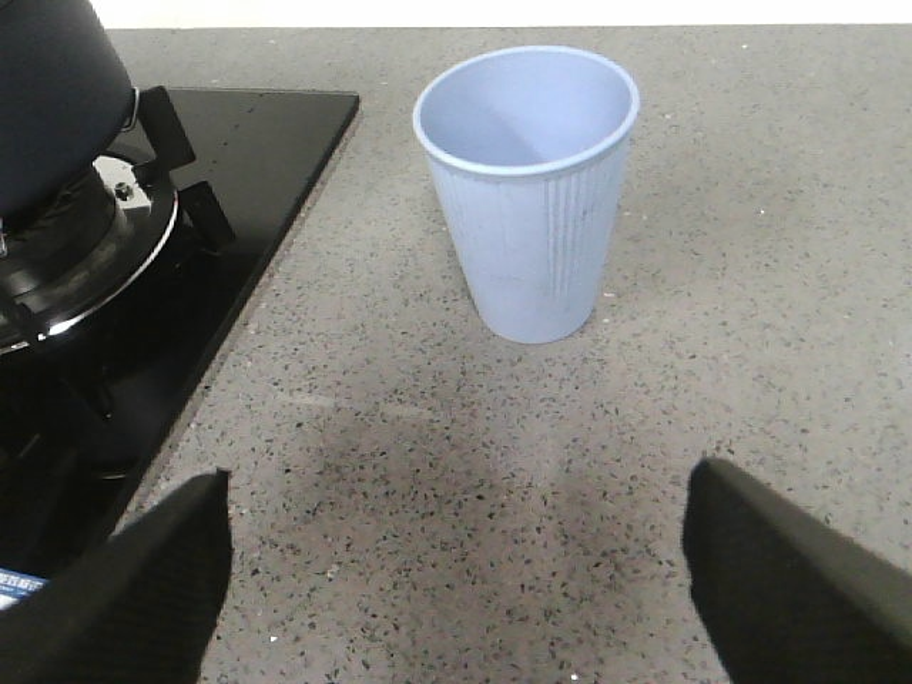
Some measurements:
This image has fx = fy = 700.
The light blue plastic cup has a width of 7.2 centimetres.
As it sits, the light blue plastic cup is 10.8 centimetres tall.
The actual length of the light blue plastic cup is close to 11.7 centimetres.
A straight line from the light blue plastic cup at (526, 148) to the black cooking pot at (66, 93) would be 20.7 centimetres long.
